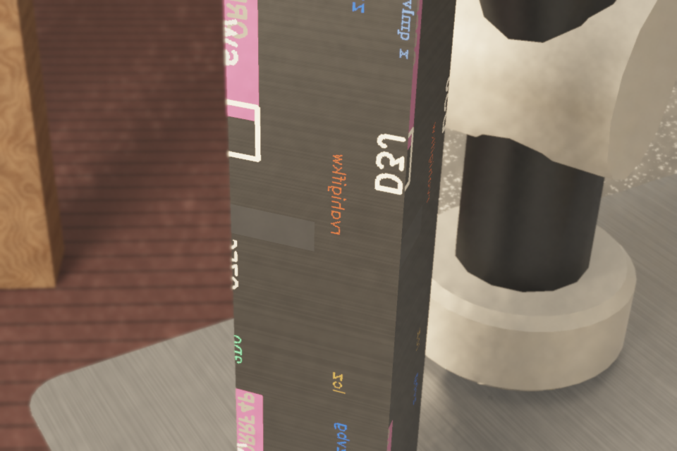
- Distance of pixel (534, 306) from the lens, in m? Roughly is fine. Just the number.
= 0.40
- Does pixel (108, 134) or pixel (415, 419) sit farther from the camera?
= pixel (108, 134)
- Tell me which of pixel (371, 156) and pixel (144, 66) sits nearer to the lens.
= pixel (371, 156)
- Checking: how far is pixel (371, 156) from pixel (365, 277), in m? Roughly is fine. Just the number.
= 0.03
